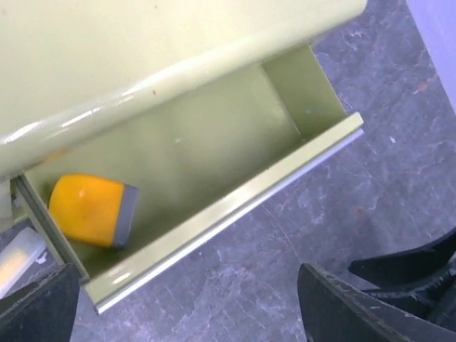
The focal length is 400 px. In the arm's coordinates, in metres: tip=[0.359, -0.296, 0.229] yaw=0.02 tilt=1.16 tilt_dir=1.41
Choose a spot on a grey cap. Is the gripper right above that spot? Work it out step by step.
Grey cap: pixel (124, 217)
Where the gripper would land: (134, 290)
Gap right in the image ≈ 0.000 m
Gap up in the image ≈ 0.049 m
Image right, in the arm's axes = (cos(yaw), sin(yaw)) = (cos(0.02), sin(0.02)) = (1.000, 0.020)
Image up, in the arm's axes = (-sin(yaw), cos(yaw)) = (-0.020, 1.000)
Move = gap right * image right + gap up * image up = 0.000 * (1.000, 0.020) + 0.049 * (-0.020, 1.000) = (-0.001, 0.049) m
Target = tip + move = (0.359, -0.296) + (-0.001, 0.049) = (0.358, -0.247) m
Distance to move = sqrt((-0.001)^2 + 0.049^2) = 0.049 m
Lined up (within 0.02 m)? 0.049 >= 0.02, so no
